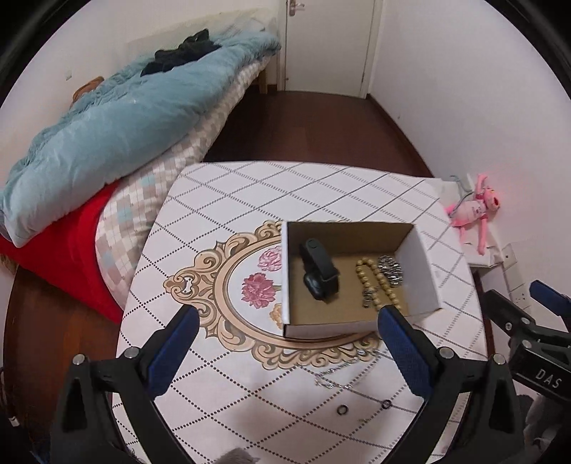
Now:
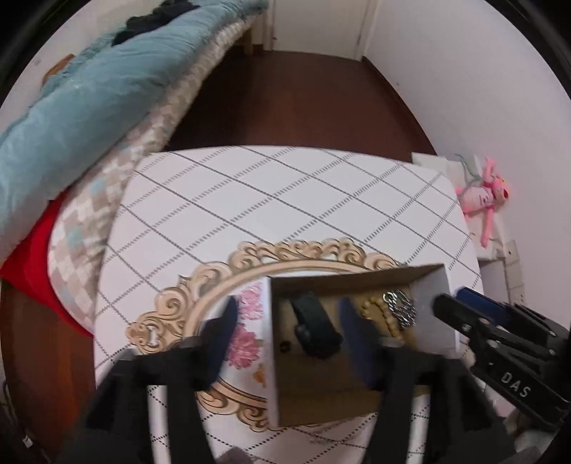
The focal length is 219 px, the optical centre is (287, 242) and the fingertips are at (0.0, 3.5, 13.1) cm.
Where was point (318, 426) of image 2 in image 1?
[324, 366]
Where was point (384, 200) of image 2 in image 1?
[374, 197]
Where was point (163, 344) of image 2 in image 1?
[196, 291]
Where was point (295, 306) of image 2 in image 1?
[304, 252]
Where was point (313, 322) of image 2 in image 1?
[317, 256]
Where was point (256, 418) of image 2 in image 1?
[268, 354]
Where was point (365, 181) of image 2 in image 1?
[359, 185]
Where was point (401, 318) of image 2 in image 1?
[389, 274]
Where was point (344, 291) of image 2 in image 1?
[342, 251]
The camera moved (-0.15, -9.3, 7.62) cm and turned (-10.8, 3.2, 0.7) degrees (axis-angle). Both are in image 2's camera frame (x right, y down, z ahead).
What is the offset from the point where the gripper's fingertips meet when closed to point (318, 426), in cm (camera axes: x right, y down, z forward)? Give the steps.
Match in image 1: (324, 366)
Lens distortion: too large to triangulate
Depth ≈ 16.6 cm
Right of the camera ≈ 3.2 cm
Down from the camera ≈ 19.2 cm
From the fingertips = (right, down, depth) - fingertips = (3.2, 19.2, 16.6) - (0.0, 3.5, 13.1) = (3.2, 15.7, 3.5) cm
Between the fingers? no
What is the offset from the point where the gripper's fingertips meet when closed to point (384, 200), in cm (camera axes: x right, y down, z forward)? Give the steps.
Match in image 1: (374, 197)
Lens distortion: small
Without the rotation = (374, 197) rotated by (10.8, -3.2, -0.7) degrees = (364, 152)
Disparity in y = 152 - 200 = -48 px
Pixels from centre = 152 - 242 = -90 px
Depth = (focal length * move down - pixels from centre * move ahead) / disparity = (219 * (-9.3) - (-90) * 7.62) / (-48) = (-2036.7 - (-685.8)) / (-48) = -1350.9 / (-48) = 28.1 cm
Right of the camera ≈ 13.5 cm
Down from the camera ≈ -5.9 cm
From the fingertips = (right, down, depth) - fingertips = (13.5, -5.9, 28.1) - (0.0, 3.5, 13.1) = (13.5, -9.4, 15.0) cm
Between the fingers? no
